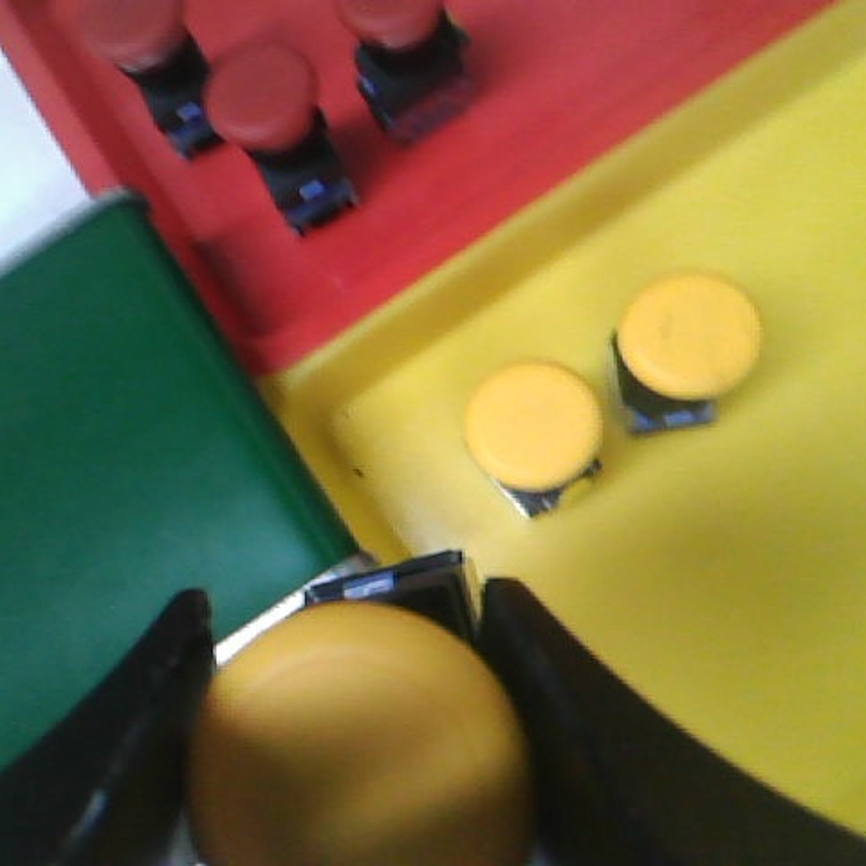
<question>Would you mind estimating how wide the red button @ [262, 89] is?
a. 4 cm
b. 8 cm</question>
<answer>a.</answer>
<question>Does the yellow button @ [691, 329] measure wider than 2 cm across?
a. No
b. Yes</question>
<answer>b.</answer>
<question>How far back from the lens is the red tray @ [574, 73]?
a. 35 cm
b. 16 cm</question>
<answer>a.</answer>
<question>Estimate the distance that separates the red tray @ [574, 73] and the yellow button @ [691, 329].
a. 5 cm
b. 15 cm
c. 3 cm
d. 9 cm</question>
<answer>b.</answer>
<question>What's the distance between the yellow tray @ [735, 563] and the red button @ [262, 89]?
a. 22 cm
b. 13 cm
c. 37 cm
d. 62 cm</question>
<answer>a.</answer>
